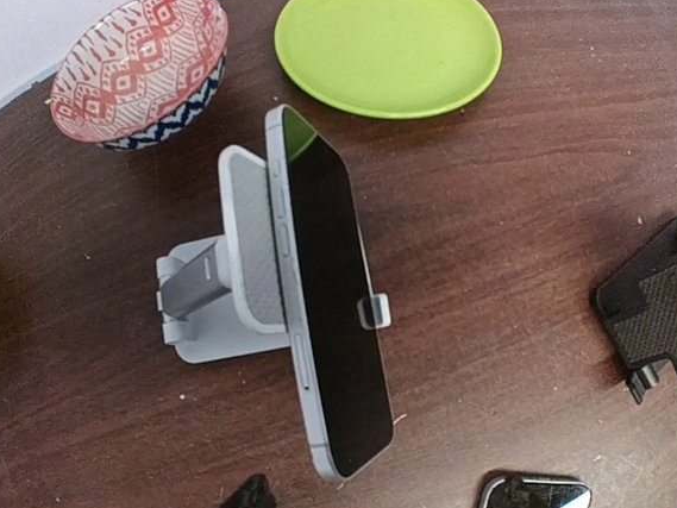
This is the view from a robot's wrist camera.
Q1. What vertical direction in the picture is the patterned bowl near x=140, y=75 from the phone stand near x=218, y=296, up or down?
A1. up

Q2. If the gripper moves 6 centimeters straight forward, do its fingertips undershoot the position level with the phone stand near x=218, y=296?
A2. yep

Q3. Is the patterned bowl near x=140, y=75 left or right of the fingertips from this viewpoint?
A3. left

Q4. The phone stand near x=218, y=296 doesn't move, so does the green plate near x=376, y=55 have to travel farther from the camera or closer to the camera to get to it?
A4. closer

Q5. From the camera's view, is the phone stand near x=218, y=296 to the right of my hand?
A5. nope

